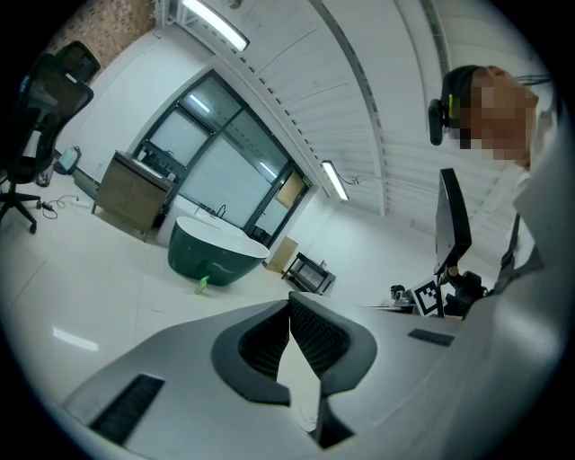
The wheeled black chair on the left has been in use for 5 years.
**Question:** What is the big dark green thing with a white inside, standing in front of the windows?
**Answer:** It's a freestanding bathtub.

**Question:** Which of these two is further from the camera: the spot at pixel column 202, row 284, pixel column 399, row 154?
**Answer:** Pixel column 399, row 154.

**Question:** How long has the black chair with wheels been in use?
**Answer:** 5 years

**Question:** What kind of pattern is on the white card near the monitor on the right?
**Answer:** Black and white squares, like a marker code

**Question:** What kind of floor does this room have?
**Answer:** A shiny, pale floor

